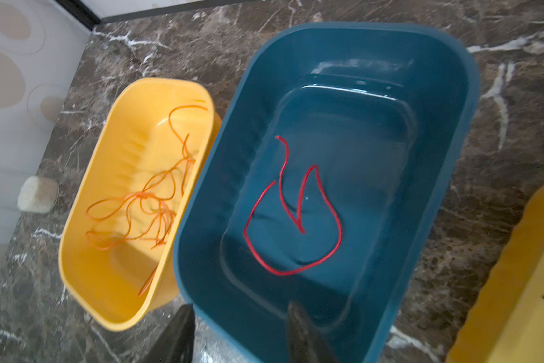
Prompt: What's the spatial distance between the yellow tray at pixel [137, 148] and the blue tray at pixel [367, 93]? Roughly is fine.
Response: ~291 mm

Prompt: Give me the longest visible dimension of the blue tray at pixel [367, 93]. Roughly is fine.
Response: ~240 mm

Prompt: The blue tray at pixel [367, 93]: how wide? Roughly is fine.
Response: ~162 mm

